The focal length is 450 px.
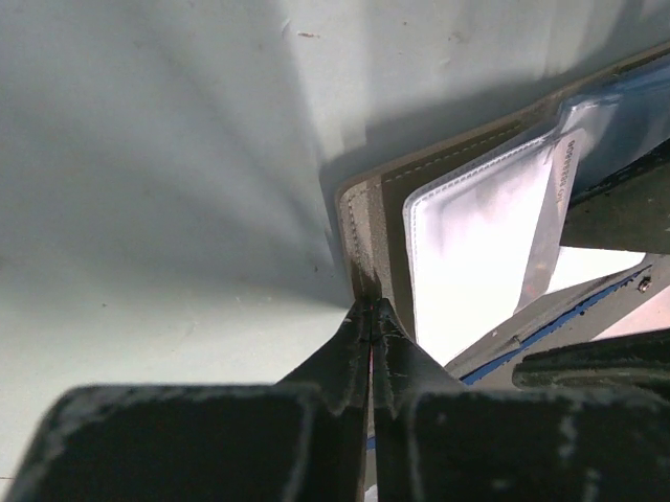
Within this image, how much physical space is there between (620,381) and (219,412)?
11.0 cm

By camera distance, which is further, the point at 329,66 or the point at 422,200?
the point at 422,200

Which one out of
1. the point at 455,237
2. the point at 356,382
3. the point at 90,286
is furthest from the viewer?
the point at 455,237

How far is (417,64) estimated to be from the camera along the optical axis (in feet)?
0.341

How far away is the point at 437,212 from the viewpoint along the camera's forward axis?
0.121 m

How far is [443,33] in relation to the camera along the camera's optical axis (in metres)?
0.102

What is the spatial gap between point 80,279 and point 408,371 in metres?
0.072

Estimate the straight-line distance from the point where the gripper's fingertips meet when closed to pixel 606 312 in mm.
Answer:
200

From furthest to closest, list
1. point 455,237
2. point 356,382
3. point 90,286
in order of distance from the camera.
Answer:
point 455,237 → point 90,286 → point 356,382

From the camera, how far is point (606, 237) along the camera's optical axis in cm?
15.5

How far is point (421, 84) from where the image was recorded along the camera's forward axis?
4.25 inches

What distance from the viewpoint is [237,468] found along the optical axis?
31mm

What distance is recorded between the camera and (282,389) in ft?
0.115

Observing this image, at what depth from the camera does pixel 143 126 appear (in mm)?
86

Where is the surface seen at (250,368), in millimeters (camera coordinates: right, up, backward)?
(-26, -38, -146)

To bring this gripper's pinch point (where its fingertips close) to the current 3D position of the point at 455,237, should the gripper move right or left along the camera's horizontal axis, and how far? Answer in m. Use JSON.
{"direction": "right", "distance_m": 0.024}

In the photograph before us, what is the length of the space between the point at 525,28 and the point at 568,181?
0.053m

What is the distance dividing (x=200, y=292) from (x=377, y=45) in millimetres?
73

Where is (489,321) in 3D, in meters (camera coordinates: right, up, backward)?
(0.063, -0.029, -0.177)

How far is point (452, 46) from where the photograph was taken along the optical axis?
0.105 m

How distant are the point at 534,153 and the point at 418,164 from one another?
0.036 metres

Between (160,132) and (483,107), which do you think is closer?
(160,132)

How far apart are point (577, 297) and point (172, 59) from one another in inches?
9.12

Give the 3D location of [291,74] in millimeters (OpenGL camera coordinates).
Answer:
(-9, 36, -93)

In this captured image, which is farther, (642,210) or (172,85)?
(642,210)

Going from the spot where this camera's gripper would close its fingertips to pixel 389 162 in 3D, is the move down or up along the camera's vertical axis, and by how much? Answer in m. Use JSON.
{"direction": "up", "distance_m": 0.042}

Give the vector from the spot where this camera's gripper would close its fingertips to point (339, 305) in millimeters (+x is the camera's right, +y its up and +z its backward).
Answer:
(-11, 2, 8)
